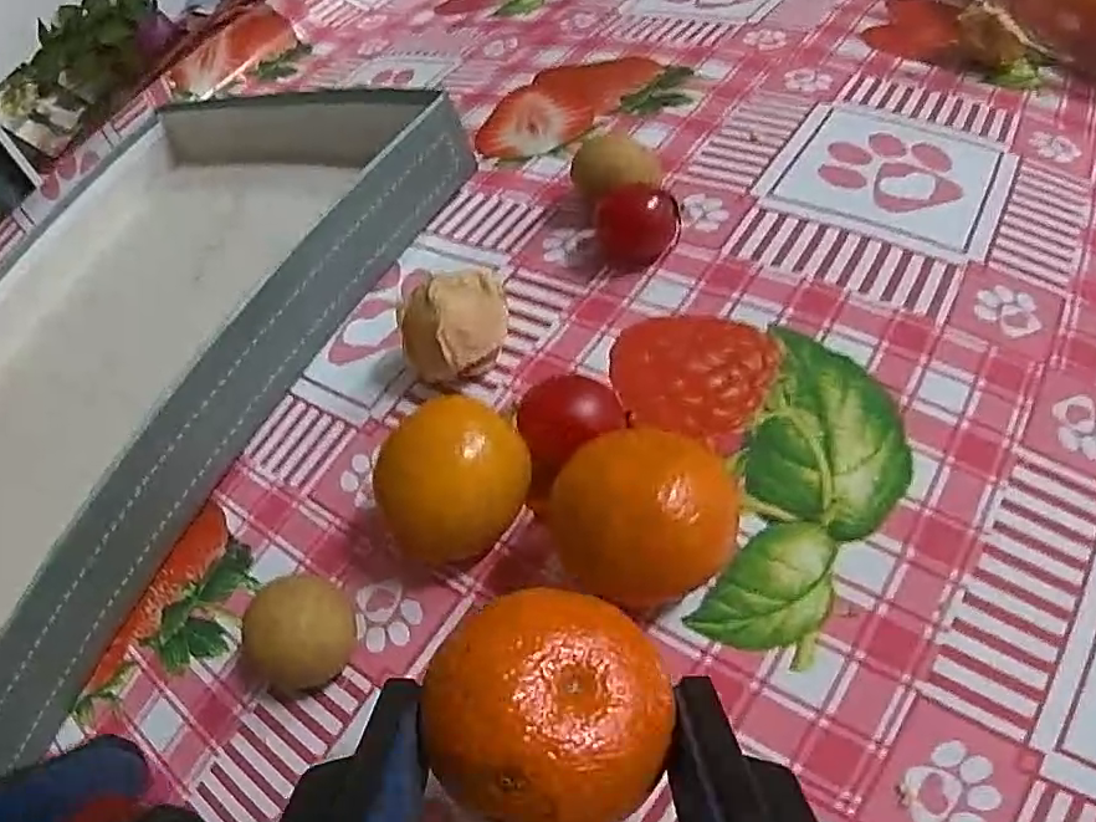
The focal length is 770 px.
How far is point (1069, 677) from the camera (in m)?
0.125
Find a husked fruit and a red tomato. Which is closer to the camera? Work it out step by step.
Husked fruit: pixel (451, 325), depth ≈ 19.0 cm
Red tomato: pixel (569, 412), depth ≈ 16.9 cm
Comparison: 16.9 < 19.0
Closer to the camera: red tomato
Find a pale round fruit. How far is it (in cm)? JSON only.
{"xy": [298, 632], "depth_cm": 15.7}
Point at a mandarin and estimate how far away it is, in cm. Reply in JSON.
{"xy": [549, 715], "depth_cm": 10.1}
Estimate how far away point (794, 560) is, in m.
0.156
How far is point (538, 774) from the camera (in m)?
0.099
